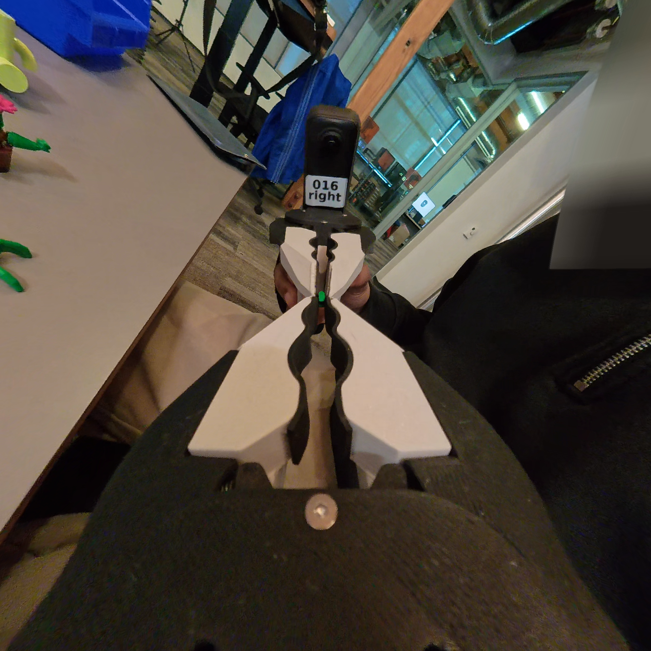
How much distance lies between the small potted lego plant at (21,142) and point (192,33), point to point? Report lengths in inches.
246.5
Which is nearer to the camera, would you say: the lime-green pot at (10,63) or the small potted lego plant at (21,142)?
small potted lego plant
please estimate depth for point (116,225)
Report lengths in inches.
7.5
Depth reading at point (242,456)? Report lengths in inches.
2.5
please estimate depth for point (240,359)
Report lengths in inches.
3.6
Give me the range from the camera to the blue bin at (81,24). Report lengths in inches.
10.7
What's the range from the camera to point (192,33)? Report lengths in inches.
165.4
